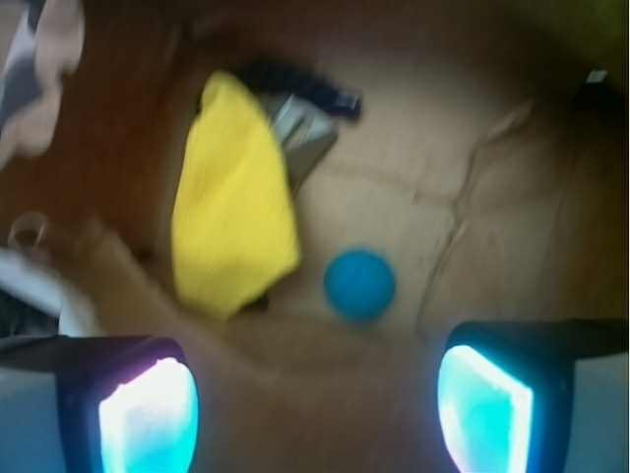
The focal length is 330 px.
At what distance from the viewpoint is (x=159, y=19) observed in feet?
0.61

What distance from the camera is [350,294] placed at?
0.19m

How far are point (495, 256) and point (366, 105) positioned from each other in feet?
0.38

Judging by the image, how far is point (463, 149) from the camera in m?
0.19

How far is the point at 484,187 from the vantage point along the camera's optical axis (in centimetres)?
18.5

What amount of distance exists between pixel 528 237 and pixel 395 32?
0.14 meters

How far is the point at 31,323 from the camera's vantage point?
227 millimetres

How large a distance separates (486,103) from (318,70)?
0.336 ft

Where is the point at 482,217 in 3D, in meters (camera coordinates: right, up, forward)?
(0.106, 0.013, 0.185)

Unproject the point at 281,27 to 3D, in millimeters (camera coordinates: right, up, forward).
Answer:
(-11, 132, 195)

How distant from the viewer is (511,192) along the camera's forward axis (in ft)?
0.60

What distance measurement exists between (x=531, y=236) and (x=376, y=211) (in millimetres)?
89

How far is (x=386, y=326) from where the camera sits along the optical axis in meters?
0.19

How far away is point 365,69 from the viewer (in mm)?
195

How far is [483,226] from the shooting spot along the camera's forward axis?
18.4 cm

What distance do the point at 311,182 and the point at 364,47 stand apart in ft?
0.29

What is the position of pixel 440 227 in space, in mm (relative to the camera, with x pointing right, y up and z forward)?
(83, 8, 189)

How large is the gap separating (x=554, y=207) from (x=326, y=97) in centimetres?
14.8
